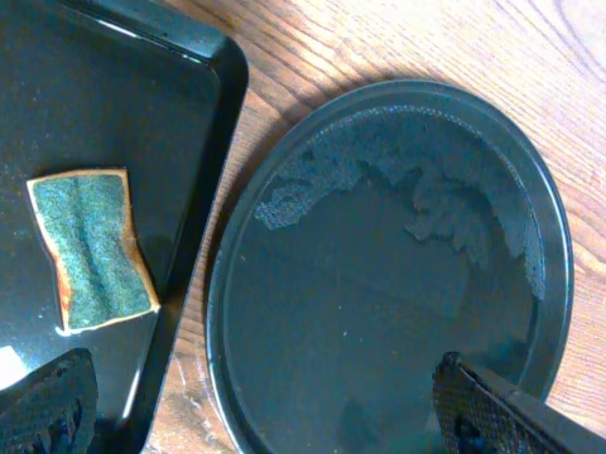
Which half of the photo, right or left, would you crop off to keep the green sponge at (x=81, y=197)?
Right

To bring the green sponge to the middle of the view, should the image content be dragged right or left?
Right

